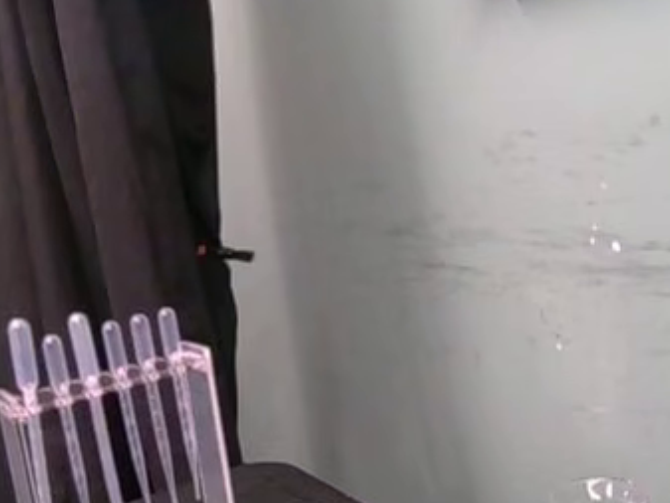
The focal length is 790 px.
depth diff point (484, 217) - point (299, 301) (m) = -0.435
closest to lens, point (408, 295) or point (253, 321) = point (408, 295)
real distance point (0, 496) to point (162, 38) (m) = 0.739
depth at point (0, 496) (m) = 1.151
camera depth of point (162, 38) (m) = 1.149
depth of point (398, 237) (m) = 1.074
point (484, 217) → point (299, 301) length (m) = 0.509
